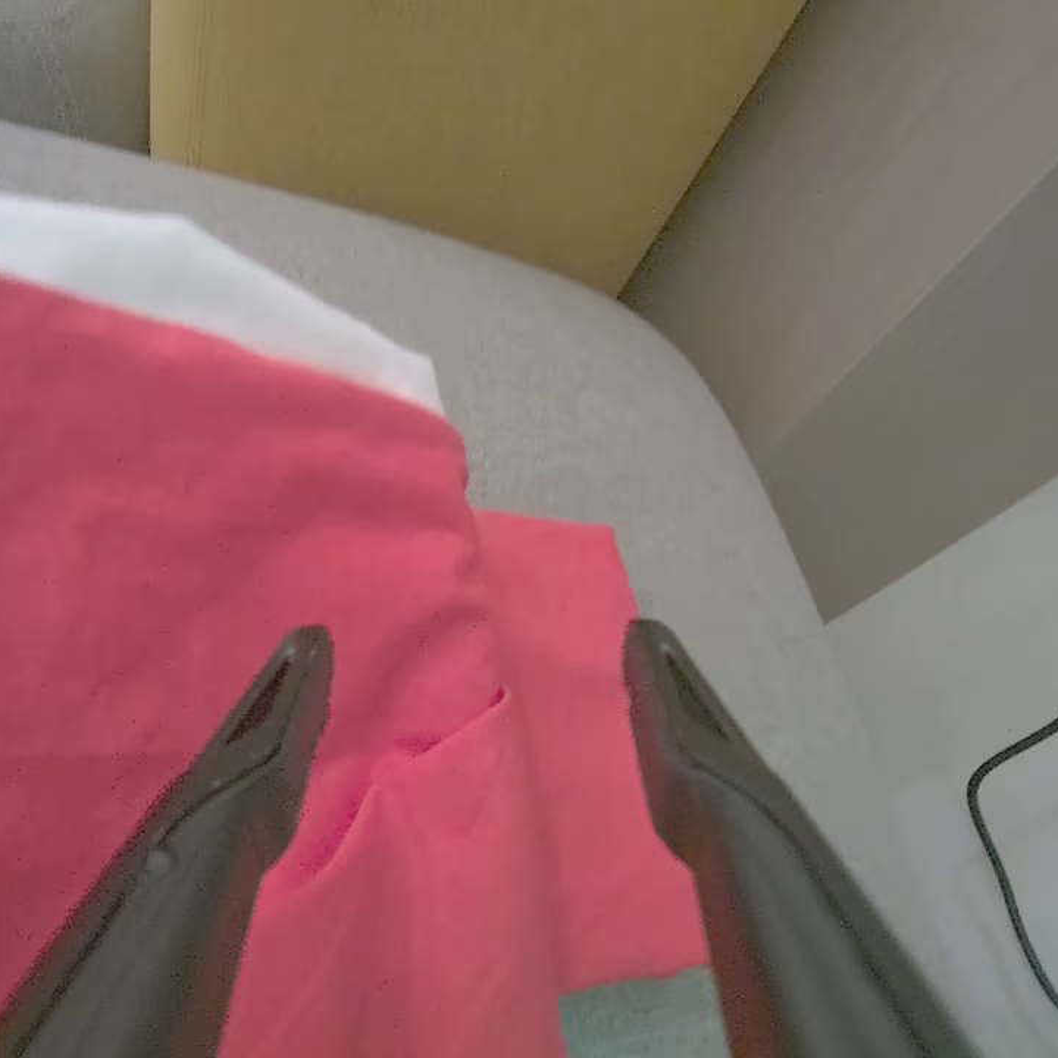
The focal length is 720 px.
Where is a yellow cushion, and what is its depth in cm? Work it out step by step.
Location: (500, 119)
Endpoints: (153, 146), (711, 146)
Apparent span = 711 - 153 = 558 px
Real span ≈ 31.2 cm
Distance = focal length * real span / apparent span = 720 * 31.2 / 558 = 40.3 cm
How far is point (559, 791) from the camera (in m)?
0.162
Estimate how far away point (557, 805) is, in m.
0.161
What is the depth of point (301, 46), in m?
0.334
